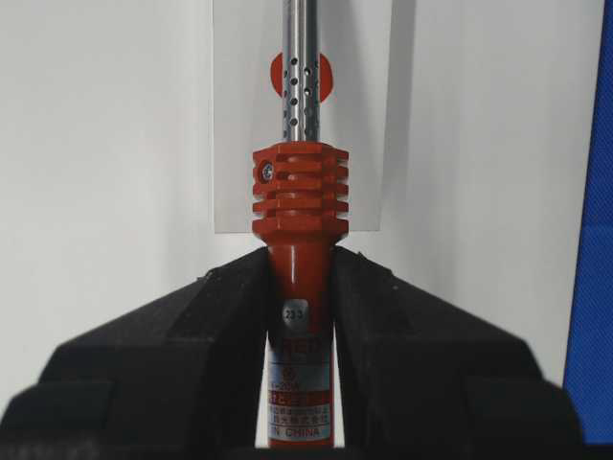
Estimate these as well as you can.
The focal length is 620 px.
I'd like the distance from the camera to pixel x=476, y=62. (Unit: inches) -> 9 in
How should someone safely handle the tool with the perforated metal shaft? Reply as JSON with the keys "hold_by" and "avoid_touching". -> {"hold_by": "the red handle", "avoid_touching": "the metal shaft, which may be hot"}
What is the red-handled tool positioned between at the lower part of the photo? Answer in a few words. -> Two black gripper fingers
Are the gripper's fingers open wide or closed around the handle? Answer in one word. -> Closed
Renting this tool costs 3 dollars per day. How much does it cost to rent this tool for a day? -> It costs 3 dollars per day to rent.
